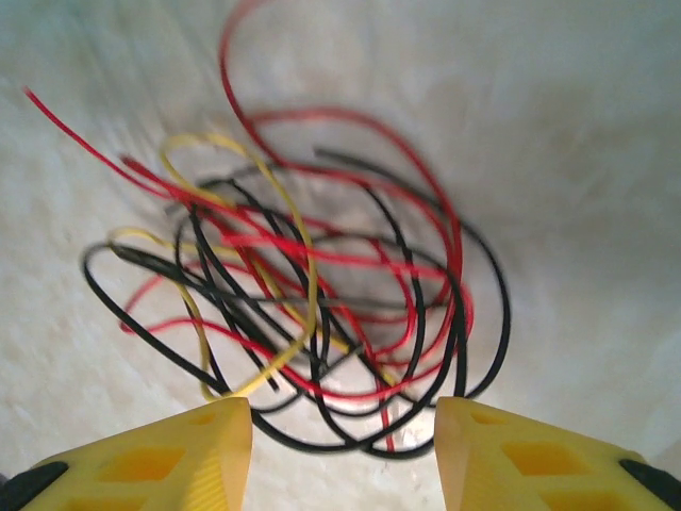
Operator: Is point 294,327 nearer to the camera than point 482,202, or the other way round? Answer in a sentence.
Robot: When point 482,202 and point 294,327 are compared by distance to the camera, the closer is point 482,202.
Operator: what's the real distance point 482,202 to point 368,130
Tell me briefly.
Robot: A string stretched from point 482,202 to point 368,130 would measure 6cm.
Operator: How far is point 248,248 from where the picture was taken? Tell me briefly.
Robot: The camera sees point 248,248 at a depth of 22cm.
